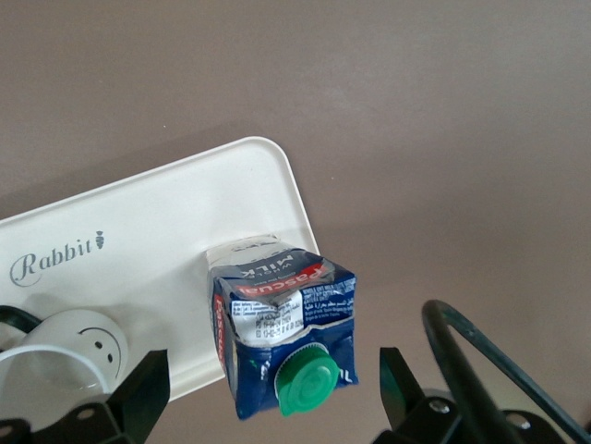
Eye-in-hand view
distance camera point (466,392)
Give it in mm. About 98mm from the camera.
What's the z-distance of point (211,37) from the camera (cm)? About 33.4cm from the camera.
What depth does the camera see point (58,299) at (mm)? I'd estimate 331mm.
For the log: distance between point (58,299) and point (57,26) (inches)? About 9.5in apart.
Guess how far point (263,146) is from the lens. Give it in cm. That's 35.4cm.
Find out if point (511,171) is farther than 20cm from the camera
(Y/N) Y
